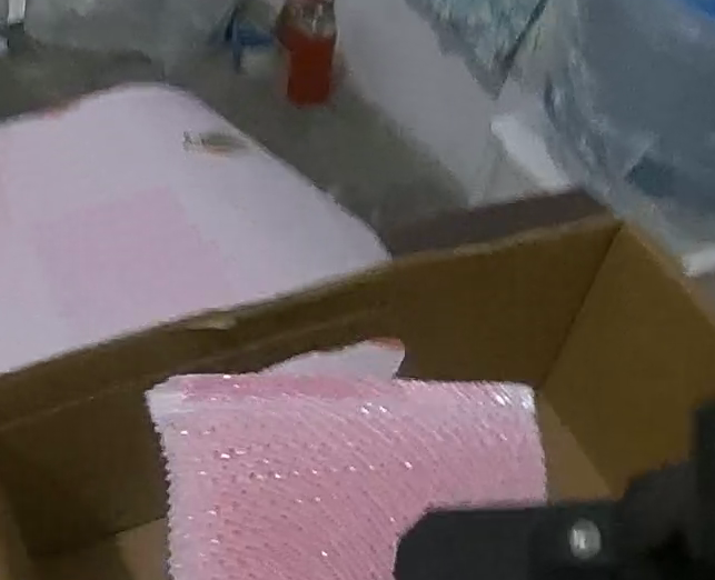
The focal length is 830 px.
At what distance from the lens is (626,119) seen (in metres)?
0.712

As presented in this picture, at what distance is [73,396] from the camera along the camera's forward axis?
0.265 m

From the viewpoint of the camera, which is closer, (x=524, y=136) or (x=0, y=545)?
(x=0, y=545)

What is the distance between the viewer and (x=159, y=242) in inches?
18.93

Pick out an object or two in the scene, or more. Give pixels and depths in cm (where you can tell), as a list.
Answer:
- open cardboard box [1,442]: 25.5 cm
- pink bubble-wrap pack [347,565]: 14.6 cm
- pink mat [35,209]: 49.0 cm
- red bottle [309,37]: 154.0 cm
- water jug [713,43]

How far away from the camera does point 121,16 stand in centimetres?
160.0

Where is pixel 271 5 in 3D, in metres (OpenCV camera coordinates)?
(-0.178, -0.623, 1.720)

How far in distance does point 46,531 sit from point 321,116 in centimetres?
131.7

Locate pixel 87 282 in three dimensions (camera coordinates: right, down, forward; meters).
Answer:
(-0.149, -0.008, 0.447)

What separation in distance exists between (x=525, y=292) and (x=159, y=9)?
1457 mm

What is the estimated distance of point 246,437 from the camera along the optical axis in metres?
0.150

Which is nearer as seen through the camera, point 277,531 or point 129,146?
point 277,531

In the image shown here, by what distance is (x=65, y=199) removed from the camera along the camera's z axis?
0.501 m

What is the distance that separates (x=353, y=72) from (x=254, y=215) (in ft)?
3.746

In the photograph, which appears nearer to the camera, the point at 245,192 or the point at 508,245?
the point at 508,245

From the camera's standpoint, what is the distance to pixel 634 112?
2.308 feet

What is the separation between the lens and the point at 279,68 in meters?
1.620

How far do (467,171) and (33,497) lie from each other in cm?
116.8
